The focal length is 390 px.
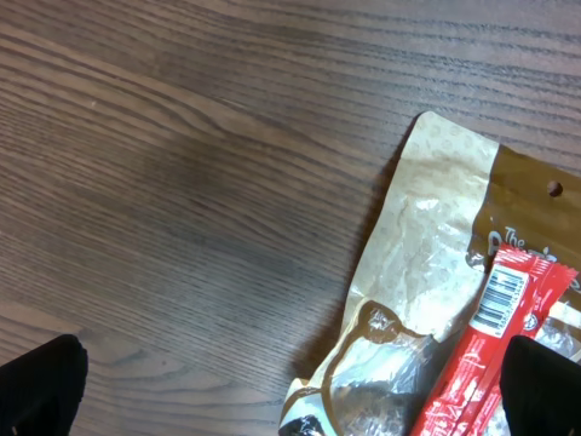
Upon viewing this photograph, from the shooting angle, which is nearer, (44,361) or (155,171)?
(44,361)

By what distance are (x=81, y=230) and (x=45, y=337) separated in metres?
0.08

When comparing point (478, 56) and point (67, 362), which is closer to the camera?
point (67, 362)

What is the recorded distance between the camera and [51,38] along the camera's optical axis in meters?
0.20

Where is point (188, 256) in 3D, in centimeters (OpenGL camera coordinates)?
(-6.0, -2.2, -22.8)

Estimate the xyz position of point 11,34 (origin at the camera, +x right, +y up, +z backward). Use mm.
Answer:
(-146, 96, -203)

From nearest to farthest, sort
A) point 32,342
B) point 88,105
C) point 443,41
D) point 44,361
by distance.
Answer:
1. point 44,361
2. point 443,41
3. point 88,105
4. point 32,342

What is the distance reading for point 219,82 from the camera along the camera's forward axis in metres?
0.20

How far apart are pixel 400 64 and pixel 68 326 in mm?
249

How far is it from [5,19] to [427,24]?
0.21m

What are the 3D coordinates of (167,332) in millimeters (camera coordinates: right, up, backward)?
(-77, -71, -243)

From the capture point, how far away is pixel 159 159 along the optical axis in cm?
21.4

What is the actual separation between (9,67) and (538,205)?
28.6 cm

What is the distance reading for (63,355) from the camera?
0.09 meters

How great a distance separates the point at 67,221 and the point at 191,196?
0.08 m

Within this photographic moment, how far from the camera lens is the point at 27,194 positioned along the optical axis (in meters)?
0.23

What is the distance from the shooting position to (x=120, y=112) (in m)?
0.21

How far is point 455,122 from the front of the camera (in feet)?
0.65

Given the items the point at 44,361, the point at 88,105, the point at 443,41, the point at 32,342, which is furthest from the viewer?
the point at 32,342

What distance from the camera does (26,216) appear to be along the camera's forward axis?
230 mm

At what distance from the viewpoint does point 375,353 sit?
21.2 cm

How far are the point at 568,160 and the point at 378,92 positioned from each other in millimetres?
102

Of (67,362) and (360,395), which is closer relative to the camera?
(67,362)
